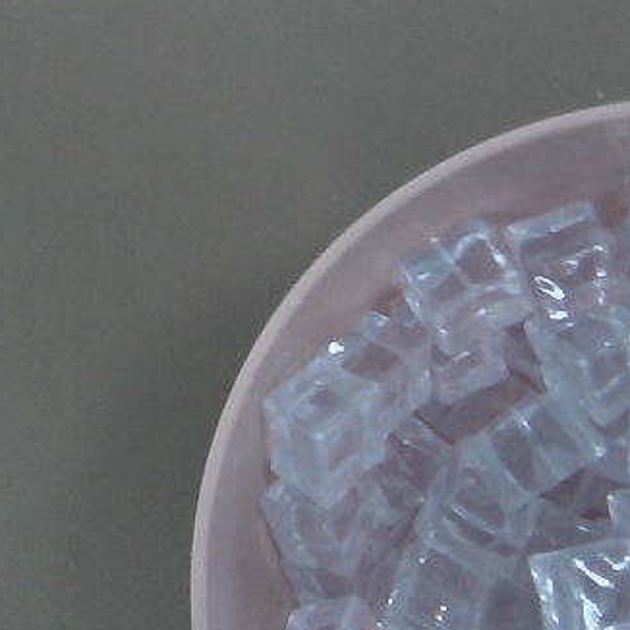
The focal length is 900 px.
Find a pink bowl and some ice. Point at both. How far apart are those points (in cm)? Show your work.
Pink bowl: pixel (601, 155), depth: about 19.7 cm
Ice: pixel (468, 294), depth: about 21.5 cm
Offset across the image: about 3.9 cm
Depth offset = 21.5 - 19.7 = 1.8 cm
Total distance = sqrt(offset across the image^2 + depth offset^2) = sqrt(3.9^2 + 1.8^2) = 4.3 cm
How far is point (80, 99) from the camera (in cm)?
33.2
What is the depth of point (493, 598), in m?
0.214
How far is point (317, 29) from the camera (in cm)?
31.2
